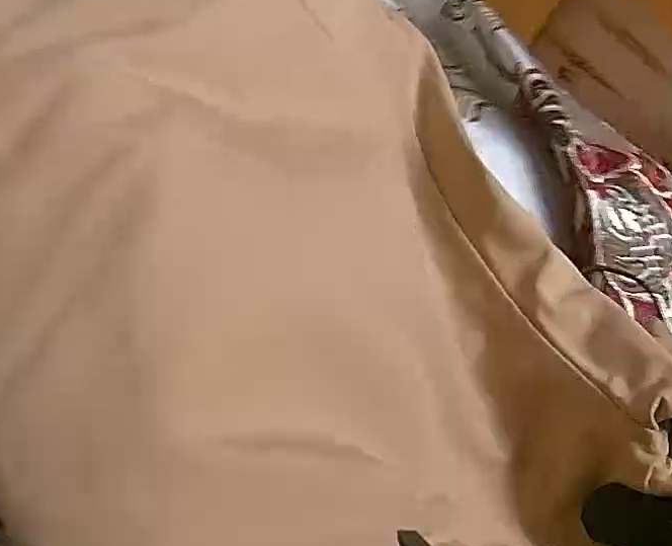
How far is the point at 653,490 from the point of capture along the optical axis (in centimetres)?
20.1

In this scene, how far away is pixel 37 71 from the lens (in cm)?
16.0

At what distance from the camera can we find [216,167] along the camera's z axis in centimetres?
15.3

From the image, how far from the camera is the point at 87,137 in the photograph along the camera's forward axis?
0.149 m

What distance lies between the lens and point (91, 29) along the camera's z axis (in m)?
0.179

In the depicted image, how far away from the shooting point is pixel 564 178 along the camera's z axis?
36.5 cm

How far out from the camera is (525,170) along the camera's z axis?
0.367 meters

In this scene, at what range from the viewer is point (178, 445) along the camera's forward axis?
114mm

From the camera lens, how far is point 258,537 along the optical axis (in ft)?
0.358
